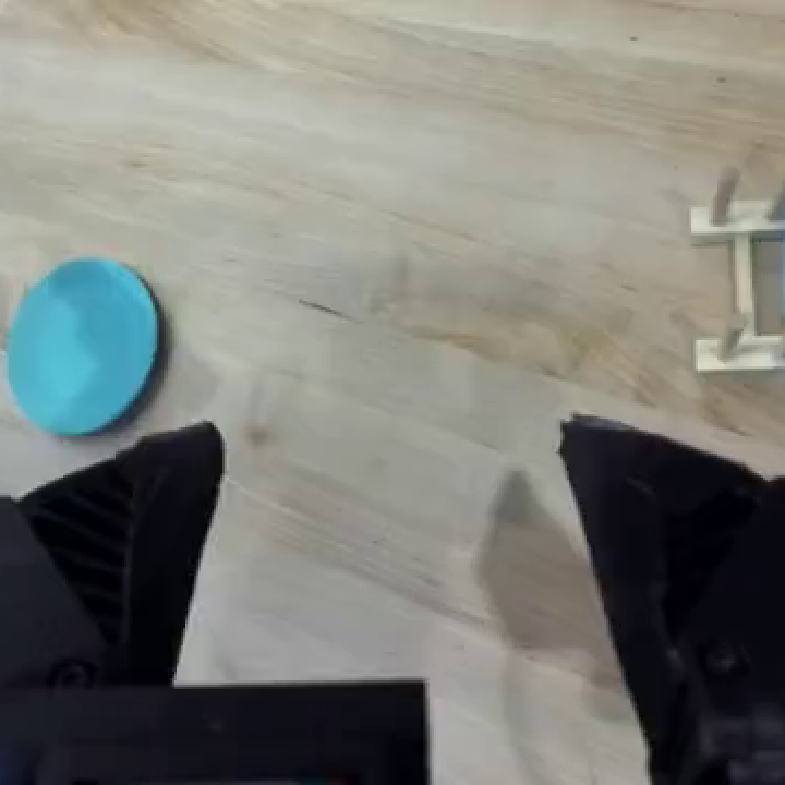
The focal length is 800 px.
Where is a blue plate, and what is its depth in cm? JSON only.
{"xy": [83, 330], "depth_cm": 51.4}
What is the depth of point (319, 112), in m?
0.49
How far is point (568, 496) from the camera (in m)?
0.41
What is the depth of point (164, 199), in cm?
51.8
